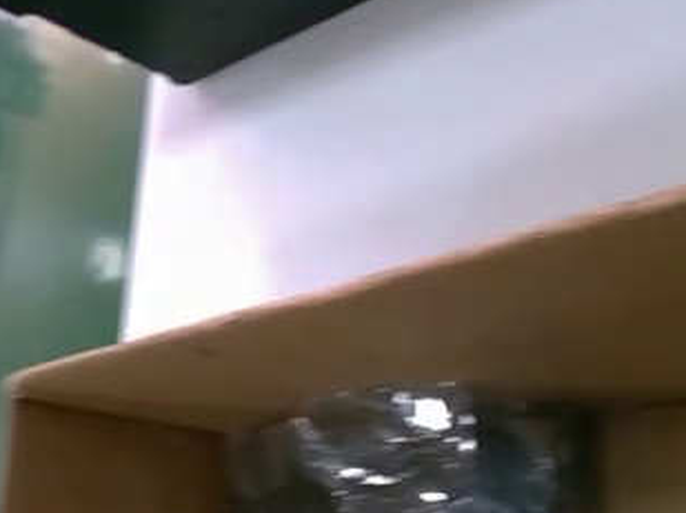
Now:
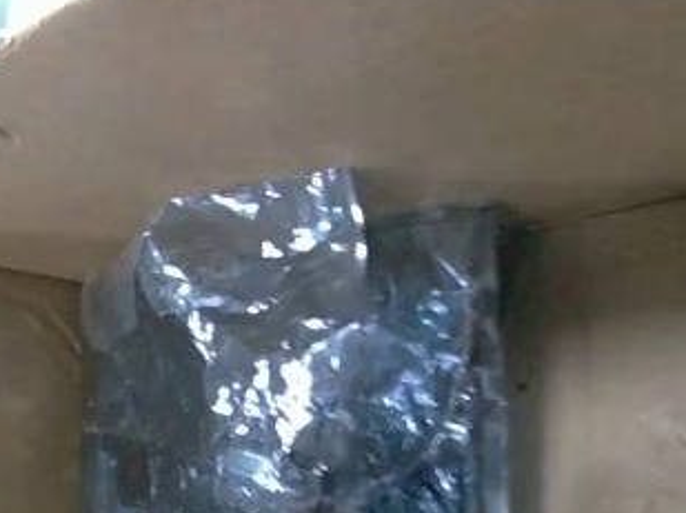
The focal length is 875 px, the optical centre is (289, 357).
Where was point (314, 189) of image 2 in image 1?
[436, 398]
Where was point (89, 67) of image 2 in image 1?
[297, 330]
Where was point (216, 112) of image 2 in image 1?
[375, 351]
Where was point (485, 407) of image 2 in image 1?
out of view
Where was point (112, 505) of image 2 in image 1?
out of view
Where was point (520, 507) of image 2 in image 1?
out of view
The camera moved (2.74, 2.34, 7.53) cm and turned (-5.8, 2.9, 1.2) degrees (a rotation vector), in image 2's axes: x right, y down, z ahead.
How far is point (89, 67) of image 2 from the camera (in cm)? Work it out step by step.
In image 1: (297, 330)
Lens distortion: small
Corrected for the turn = (297, 330) rotated by (5.8, -2.9, -1.2) degrees = (251, 241)
Disparity in y = 241 − 67 = 174 px
Pixels from centre = 241 − 357 = -116 px
Depth = (focal length × move down − pixels from centre × move ahead) ÷ disparity = (875 × 2.34 − (-116) × 7.53) ÷ 174 = (2047.5 − (-873.48)) ÷ 174 = 2920.98 ÷ 174 = 16.8 cm
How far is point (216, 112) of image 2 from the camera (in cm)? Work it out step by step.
In image 1: (375, 351)
Lens distortion: small
Corrected for the turn = (375, 351) rotated by (5.8, -2.9, -1.2) degrees = (330, 261)
Disparity in y = 261 − 112 = 149 px
Pixels from centre = 261 − 357 = -96 px
Depth = (focal length × move down − pixels from centre × move ahead) ÷ disparity = (875 × 2.34 − (-96) × 7.53) ÷ 149 = (2047.5 − (-722.88)) ÷ 149 = 2770.38 ÷ 149 = 18.6 cm
